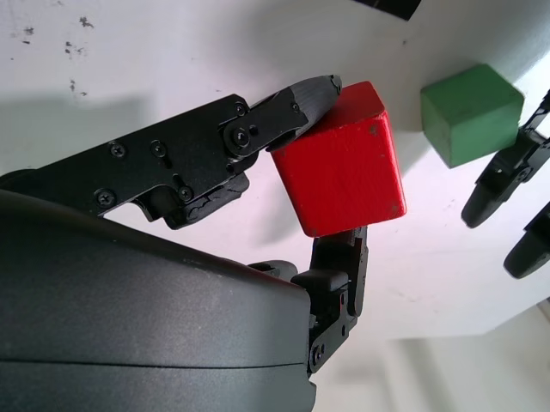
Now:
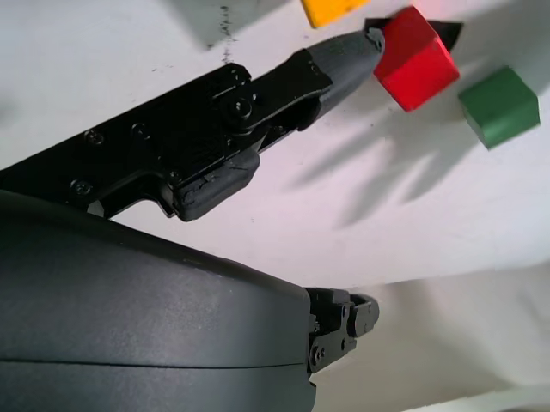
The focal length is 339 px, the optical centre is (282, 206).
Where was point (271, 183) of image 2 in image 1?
hidden
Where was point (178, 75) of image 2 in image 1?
out of view
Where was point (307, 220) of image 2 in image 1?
[208, 242]
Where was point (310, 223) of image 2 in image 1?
[212, 248]
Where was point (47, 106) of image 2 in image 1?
out of view
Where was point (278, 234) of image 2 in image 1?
hidden
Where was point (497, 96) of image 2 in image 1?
[467, 93]
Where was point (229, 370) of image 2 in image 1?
moved
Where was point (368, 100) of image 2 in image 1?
[298, 68]
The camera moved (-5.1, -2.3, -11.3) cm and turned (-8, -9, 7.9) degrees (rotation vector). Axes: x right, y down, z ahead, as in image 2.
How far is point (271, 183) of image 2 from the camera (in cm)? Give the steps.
Same point in image 1: hidden, so can't triangulate
Estimated depth ~ 38.6 cm
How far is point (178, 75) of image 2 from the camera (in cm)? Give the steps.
Same point in image 1: out of view, so can't triangulate
Estimated depth ~ 26.2 cm
